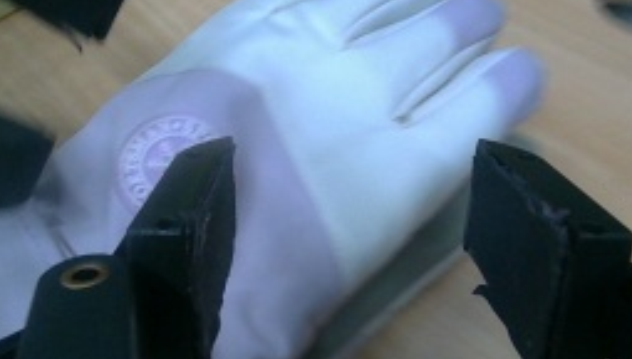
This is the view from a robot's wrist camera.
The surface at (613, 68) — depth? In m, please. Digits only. 0.254
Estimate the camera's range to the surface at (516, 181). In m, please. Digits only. 0.083
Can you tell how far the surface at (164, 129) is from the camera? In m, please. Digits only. 0.120
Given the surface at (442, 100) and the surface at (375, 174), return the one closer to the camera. surface at (375, 174)
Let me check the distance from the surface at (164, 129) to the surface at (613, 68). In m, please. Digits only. 0.223
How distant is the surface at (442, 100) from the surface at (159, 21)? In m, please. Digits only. 0.183
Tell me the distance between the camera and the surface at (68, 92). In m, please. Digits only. 0.250
